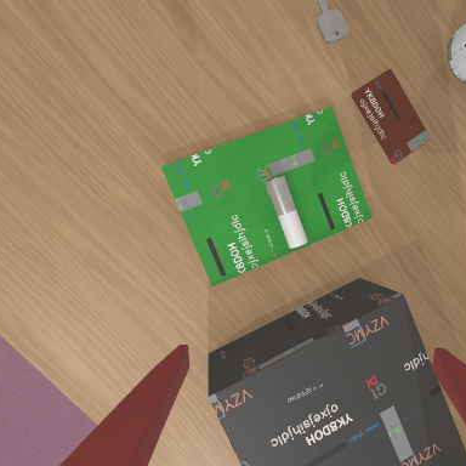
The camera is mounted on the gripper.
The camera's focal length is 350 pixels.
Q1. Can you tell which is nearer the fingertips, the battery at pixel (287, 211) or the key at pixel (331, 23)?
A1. The battery.

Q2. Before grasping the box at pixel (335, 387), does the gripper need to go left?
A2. No.

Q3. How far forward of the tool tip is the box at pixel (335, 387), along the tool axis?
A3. About 10.3 cm.

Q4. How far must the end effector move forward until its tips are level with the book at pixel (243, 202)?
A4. About 19.4 cm.

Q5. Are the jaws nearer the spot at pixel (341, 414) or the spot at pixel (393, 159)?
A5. The spot at pixel (341, 414).

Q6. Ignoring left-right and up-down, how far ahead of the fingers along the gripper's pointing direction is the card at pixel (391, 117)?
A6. About 26.0 cm.

